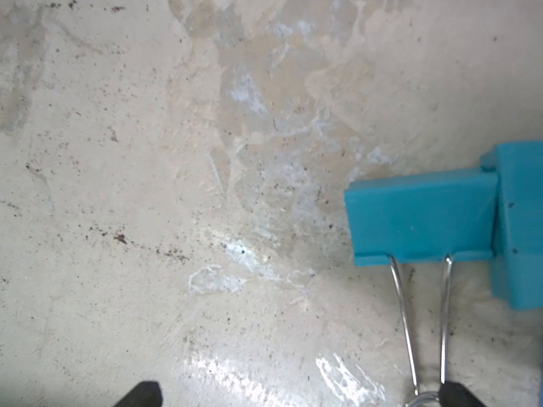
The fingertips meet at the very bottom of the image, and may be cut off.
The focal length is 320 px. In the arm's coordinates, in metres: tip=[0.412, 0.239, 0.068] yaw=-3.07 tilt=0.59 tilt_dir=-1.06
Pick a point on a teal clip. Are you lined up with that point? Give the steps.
Teal clip: pixel (420, 217)
Where the gripper would land: (331, 351)
Offset right in the picture ≈ 0.037 m
Offset up in the picture ≈ 0.053 m
Picture right, in the arm's axes = (cos(yaw), sin(yaw)) = (cos(-3.07), sin(-3.07)) = (-0.997, -0.072)
Picture up, in the arm's axes = (-sin(yaw), cos(yaw)) = (0.072, -0.997)
Move = offset right × picture right + offset up × picture up = 0.037 × (-0.997, -0.072) + 0.053 × (0.072, -0.997) = (-0.033, -0.056) m
Target = tip + move = (0.412, 0.239) + (-0.033, -0.056) = (0.379, 0.183) m
Length of the move = √((-0.033)² + (-0.056)²) = 0.065 m
Lined up (within 0.02 m)? 0.065 ≥ 0.02, so no
